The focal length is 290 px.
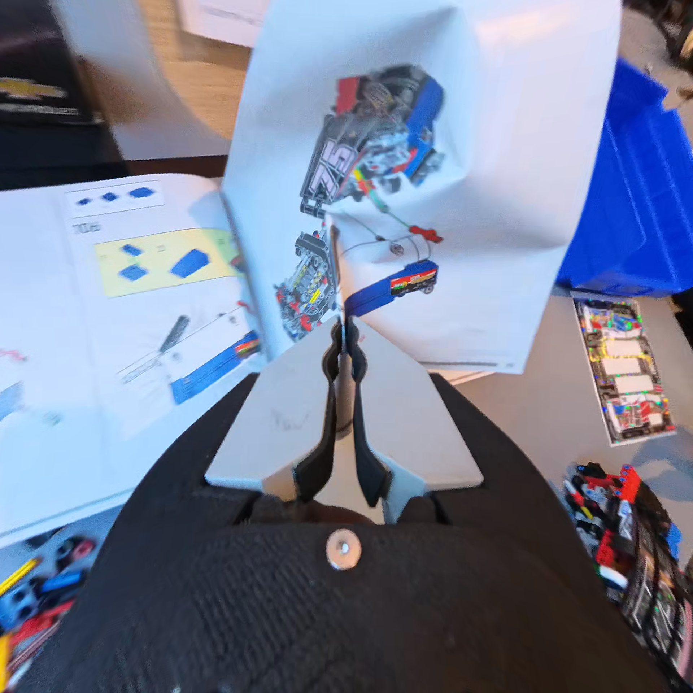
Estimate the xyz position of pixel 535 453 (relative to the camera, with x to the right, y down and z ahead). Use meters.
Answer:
(0.199, 0.113, 0.306)

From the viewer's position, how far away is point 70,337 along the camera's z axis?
16.3 centimetres

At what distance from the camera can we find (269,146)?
0.486ft

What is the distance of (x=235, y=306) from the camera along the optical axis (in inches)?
7.33

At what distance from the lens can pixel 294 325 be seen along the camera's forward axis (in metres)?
0.176

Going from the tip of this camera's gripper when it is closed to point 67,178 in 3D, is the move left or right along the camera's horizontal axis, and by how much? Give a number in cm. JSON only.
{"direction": "left", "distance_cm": 19.3}

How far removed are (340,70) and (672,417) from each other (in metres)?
0.601

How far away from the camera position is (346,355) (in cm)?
13.2

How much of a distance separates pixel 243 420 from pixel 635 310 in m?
0.604

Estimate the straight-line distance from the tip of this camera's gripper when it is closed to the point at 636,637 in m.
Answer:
0.318

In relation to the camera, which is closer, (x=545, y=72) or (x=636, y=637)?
(x=545, y=72)

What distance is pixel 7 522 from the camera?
136 mm

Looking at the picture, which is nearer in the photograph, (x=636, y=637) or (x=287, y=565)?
(x=287, y=565)

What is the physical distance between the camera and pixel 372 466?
0.231 feet

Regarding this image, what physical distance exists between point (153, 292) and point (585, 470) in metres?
0.425

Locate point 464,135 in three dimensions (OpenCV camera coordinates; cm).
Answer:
(4.0, -7.2, 10.0)

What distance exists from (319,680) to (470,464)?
0.154ft

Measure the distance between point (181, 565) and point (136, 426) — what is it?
0.142 metres

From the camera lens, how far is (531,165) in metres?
0.108

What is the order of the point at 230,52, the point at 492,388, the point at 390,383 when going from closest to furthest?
the point at 390,383 < the point at 230,52 < the point at 492,388

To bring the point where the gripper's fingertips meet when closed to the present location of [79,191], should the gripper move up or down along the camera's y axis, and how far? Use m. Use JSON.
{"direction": "up", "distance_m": 0.080}

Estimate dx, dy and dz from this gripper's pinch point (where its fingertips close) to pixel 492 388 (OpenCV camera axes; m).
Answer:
(0.153, 0.059, 0.152)

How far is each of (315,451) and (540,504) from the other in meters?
0.049

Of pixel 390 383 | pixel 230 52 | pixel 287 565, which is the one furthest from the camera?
pixel 230 52

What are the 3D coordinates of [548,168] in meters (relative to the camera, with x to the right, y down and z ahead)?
(0.076, -0.067, 0.110)

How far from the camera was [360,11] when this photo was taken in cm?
9.8
